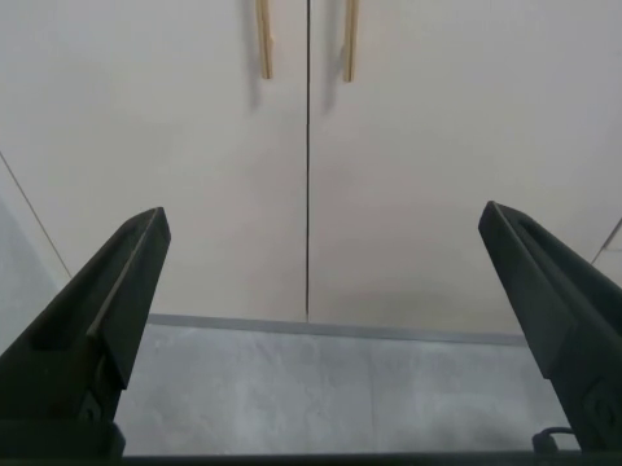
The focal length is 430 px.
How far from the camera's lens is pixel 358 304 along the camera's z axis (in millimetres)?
650

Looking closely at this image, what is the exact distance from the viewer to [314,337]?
786 mm

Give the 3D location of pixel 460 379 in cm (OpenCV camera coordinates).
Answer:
(25.8, 25.6, 73.2)

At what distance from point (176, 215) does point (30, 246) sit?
24.6 centimetres

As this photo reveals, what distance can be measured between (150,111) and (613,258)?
1.991ft

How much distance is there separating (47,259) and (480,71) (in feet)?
2.068

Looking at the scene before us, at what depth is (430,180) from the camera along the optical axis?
48.9cm

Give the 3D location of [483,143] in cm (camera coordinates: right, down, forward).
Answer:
(18.3, -9.6, 45.4)

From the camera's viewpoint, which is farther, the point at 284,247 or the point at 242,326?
the point at 242,326

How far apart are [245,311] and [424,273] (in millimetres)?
285

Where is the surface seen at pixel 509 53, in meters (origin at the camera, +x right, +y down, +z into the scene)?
(0.182, -0.165, 0.391)

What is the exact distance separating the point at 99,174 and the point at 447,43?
0.416 metres

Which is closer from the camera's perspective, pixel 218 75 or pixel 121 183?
pixel 218 75

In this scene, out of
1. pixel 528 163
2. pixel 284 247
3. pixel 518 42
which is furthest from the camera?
pixel 284 247

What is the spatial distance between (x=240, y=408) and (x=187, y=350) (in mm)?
151

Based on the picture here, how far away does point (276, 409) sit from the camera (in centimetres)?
68.6

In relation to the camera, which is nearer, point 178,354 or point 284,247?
point 284,247

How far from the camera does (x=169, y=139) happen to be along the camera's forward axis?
466 mm

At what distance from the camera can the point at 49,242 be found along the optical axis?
0.587m

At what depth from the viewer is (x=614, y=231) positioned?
0.529 metres

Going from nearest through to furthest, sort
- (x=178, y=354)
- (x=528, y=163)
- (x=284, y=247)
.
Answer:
(x=528, y=163) < (x=284, y=247) < (x=178, y=354)

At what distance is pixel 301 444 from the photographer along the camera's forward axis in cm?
64.8

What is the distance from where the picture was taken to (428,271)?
23.31 inches
